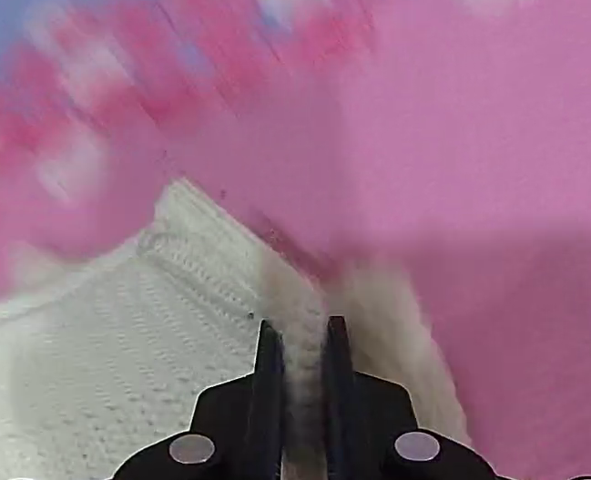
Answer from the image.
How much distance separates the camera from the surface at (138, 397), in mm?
160 millimeters

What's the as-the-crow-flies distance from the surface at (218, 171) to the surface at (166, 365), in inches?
2.9 inches

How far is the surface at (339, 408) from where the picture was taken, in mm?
96 millimeters

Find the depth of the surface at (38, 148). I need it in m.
0.244 meters

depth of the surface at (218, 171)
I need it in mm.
200 millimeters

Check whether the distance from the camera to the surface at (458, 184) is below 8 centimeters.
No

